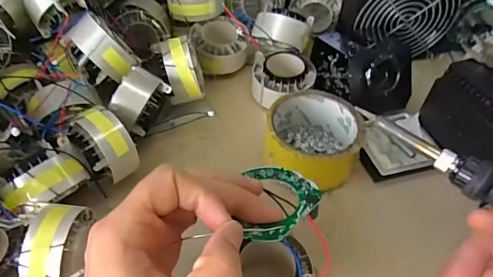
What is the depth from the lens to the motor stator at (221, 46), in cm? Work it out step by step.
Opposite edges: (210, 20), (231, 73)
Physical size parallel to the image plane ≈ 6.5 cm
Size in the image = √((231 − 210)² + (73 − 20)²) = 57 px
Focal length ≈ 410 px
Distance from the camera = focal length × physical size ÷ size in the image = 410 × 6.5 ÷ 57 = 46.8 cm
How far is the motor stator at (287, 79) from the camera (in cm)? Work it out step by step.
Opposite edges: (251, 79), (315, 79)
Physical size parallel to the image plane ≈ 6.8 cm
Size in the image = 315 − 251 = 64 px
Distance from the camera = focal length × physical size ÷ size in the image = 410 × 6.8 ÷ 64 = 43.6 cm
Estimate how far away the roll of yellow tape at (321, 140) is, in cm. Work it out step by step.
Opposite edges: (267, 113), (357, 158)
Physical size parallel to the image plane ≈ 9.2 cm
Size in the image = √((357 − 267)² + (158 − 113)²) = 101 px
Distance from the camera = focal length × physical size ÷ size in the image = 410 × 9.2 ÷ 101 = 37.3 cm
